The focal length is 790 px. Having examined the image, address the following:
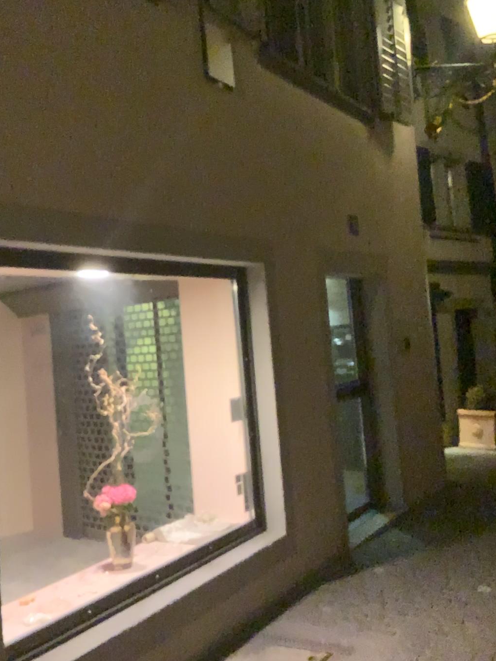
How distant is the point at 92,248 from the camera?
11.9ft

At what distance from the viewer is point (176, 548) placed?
14.1 feet

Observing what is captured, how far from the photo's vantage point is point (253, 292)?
492 cm

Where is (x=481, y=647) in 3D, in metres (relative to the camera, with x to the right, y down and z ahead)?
(1.15, 1.57, 4.04)

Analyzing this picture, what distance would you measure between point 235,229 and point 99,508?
178 cm

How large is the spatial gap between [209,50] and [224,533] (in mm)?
2865

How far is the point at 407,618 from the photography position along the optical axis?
14.6 feet

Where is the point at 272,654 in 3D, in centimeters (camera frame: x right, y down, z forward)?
(12, 161, 401)

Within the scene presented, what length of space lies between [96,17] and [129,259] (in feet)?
3.87

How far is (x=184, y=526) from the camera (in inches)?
190

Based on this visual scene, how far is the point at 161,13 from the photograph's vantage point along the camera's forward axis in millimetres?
4223

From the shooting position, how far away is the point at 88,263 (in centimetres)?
375

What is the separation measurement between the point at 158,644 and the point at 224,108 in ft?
9.94

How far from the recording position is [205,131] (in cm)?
456

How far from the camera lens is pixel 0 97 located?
10.0 feet

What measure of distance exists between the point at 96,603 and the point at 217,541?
1.04 metres

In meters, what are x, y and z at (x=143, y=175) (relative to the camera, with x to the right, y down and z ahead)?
(-0.53, -0.79, 3.96)
